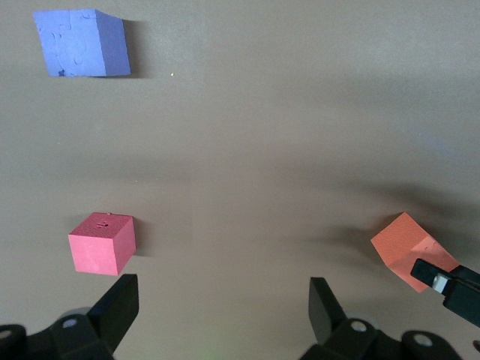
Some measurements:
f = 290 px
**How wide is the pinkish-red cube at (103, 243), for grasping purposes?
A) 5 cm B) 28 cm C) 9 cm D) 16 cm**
C

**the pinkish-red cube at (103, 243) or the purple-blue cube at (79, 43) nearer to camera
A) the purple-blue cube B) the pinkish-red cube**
A

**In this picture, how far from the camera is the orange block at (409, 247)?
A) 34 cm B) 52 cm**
A

